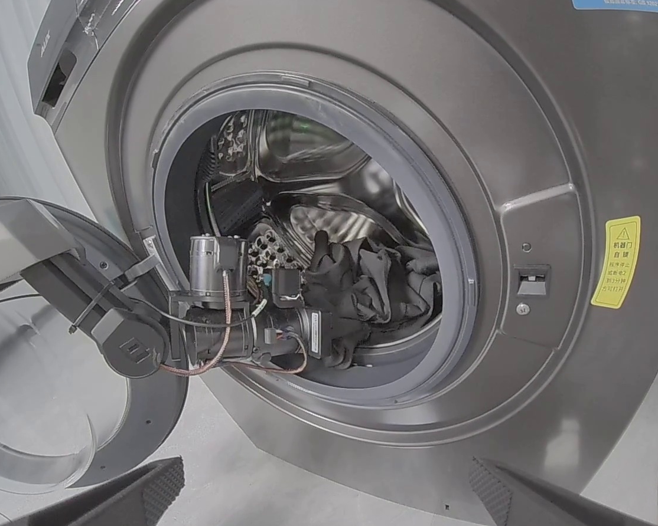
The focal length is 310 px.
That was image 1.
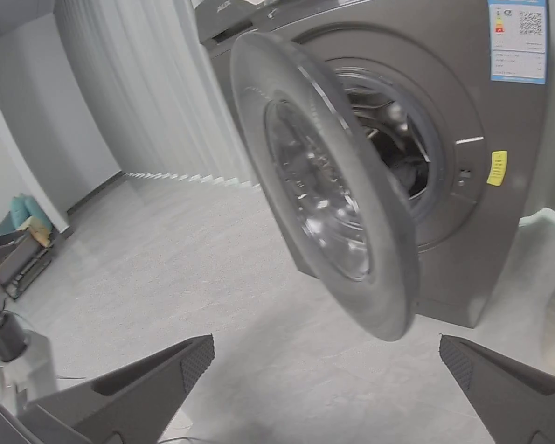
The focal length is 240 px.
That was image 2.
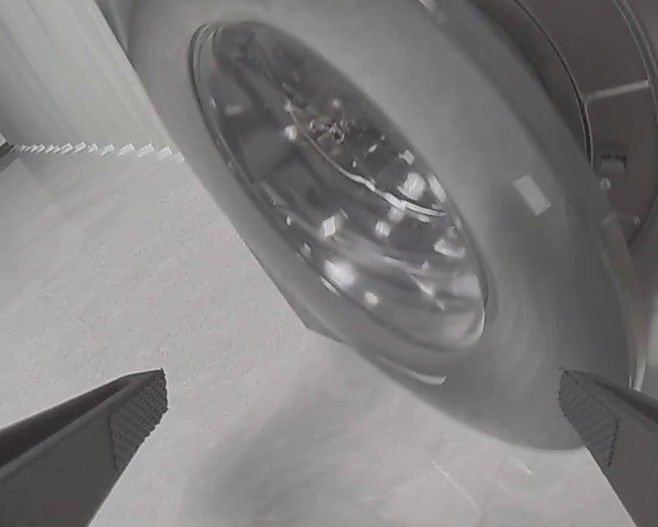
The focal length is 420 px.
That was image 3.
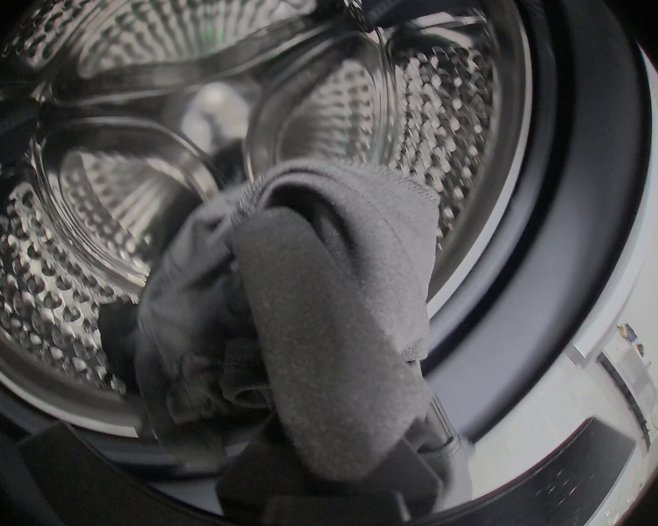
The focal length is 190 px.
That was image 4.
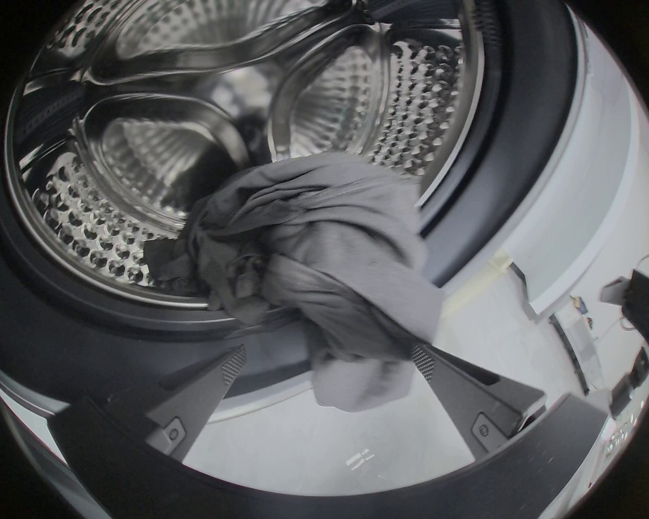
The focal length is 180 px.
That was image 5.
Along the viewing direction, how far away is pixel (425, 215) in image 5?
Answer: 0.15 m
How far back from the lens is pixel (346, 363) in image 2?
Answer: 0.57 m
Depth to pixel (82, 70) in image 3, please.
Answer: 1.54 m
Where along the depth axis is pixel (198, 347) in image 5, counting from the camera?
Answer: 0.10 m
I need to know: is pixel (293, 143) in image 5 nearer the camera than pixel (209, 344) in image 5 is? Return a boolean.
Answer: false
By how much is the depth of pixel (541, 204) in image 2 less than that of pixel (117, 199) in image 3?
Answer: 1.04 m
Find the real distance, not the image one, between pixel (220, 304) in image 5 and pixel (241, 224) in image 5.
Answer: 0.07 m
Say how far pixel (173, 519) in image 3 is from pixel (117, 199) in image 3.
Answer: 1.30 m
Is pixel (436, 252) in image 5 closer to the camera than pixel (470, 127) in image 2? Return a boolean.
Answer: true
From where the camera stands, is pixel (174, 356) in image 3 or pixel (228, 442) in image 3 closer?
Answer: pixel (228, 442) in image 3
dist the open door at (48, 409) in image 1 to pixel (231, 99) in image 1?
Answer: 0.46 m
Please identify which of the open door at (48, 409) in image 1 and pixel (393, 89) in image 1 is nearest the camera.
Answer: pixel (393, 89) in image 1
